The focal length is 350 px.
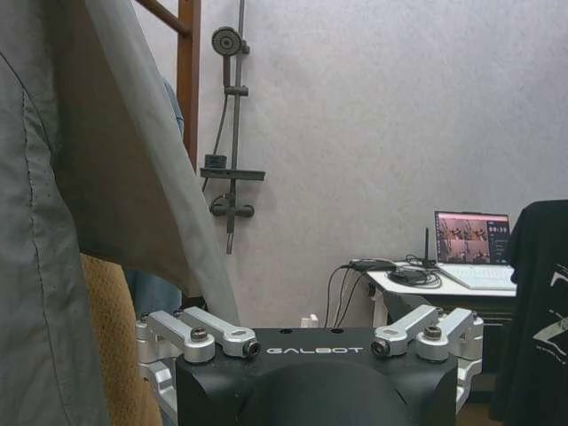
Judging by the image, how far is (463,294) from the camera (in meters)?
1.212

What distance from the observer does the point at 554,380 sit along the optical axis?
2.761 feet

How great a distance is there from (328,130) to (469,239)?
2.624ft

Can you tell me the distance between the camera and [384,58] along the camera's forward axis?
1640mm

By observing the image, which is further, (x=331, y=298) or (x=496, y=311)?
(x=331, y=298)

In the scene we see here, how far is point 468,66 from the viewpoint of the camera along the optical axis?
167.3 cm

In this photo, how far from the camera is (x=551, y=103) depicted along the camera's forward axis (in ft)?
5.651

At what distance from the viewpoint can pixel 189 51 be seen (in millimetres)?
772

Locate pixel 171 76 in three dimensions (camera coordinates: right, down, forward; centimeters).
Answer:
(-51.0, -62.7, 153.8)

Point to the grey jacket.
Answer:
[62, 222]

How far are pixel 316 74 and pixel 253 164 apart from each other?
0.515 m

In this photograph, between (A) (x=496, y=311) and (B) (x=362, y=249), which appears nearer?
(A) (x=496, y=311)

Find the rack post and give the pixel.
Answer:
(186, 80)

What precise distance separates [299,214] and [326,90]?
23.54 inches

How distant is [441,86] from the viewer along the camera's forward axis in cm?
167.3

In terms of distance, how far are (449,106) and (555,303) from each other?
113.3cm

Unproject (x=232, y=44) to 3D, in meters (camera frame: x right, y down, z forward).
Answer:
(-0.220, -0.698, 1.397)

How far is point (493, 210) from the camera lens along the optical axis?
69.15 inches
